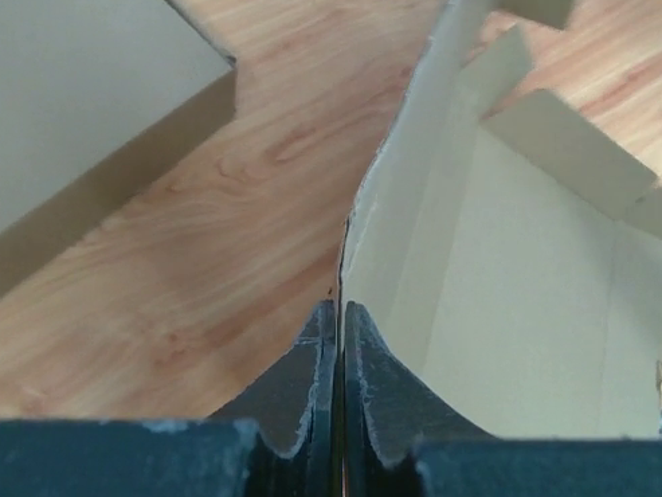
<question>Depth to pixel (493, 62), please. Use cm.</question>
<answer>46 centimeters</answer>
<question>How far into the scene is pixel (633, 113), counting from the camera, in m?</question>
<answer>0.60 meters</answer>
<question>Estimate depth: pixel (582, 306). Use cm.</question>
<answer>46 centimeters</answer>
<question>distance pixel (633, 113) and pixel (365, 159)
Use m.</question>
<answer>0.32 meters</answer>
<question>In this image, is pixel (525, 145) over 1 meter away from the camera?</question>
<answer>no</answer>
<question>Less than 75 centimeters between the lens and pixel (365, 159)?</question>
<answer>yes</answer>
